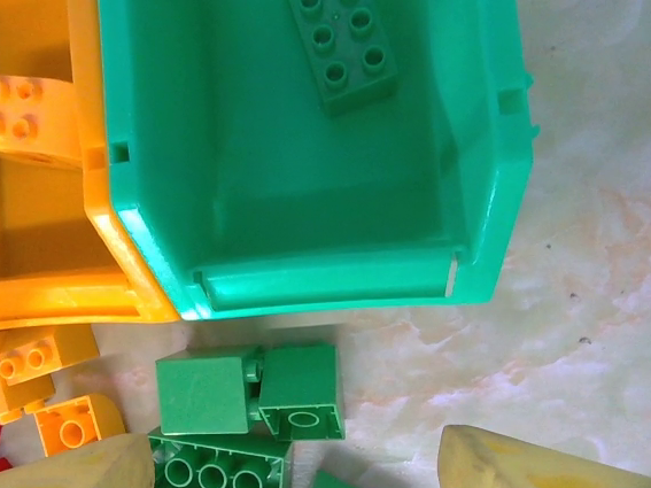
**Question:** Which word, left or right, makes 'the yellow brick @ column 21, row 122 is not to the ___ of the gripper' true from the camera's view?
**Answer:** right

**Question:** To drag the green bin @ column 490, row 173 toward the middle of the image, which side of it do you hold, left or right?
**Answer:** left

